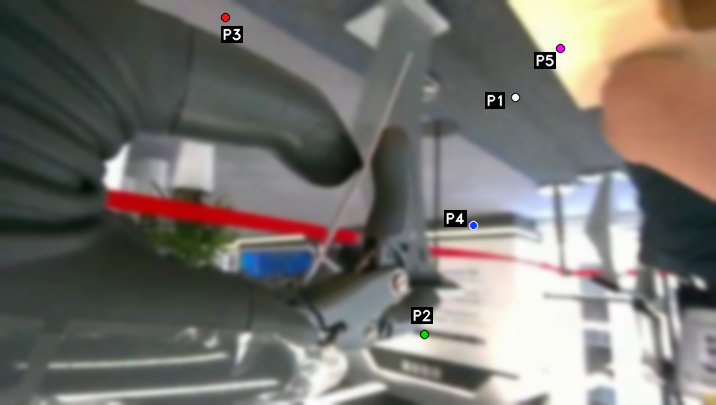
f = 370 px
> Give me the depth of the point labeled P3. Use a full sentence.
From the viewpoint of this photo, the point labeled P3 is 5.2 ft away.
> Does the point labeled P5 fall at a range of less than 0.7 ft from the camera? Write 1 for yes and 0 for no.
0
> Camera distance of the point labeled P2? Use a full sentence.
Relative to the camera, the point labeled P2 sits at a depth of 18.1 ft.
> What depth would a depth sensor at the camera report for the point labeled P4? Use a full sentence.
The point labeled P4 lies at roughly 18.1 ft from the camera.
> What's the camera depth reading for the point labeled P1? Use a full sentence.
Measured from the camera, the point labeled P1 is 6.8 ft away.
